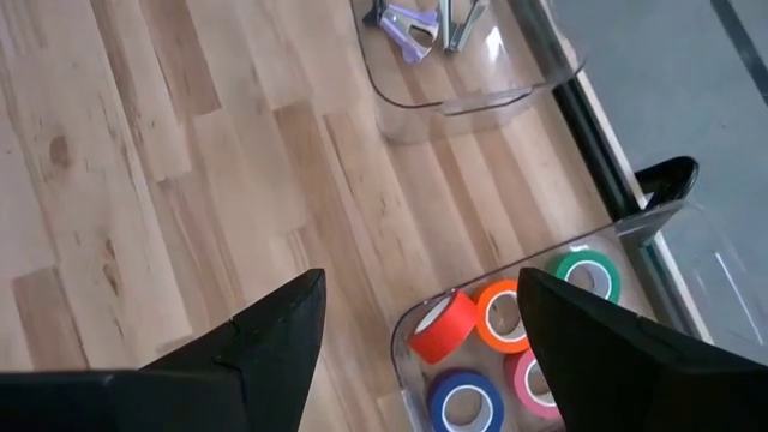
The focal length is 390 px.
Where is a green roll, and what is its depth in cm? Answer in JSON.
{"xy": [591, 259], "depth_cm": 34.8}
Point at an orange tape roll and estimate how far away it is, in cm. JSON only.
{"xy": [444, 329], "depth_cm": 29.9}
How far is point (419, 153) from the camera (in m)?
0.38
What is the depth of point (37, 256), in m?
0.34
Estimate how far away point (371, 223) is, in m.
0.37
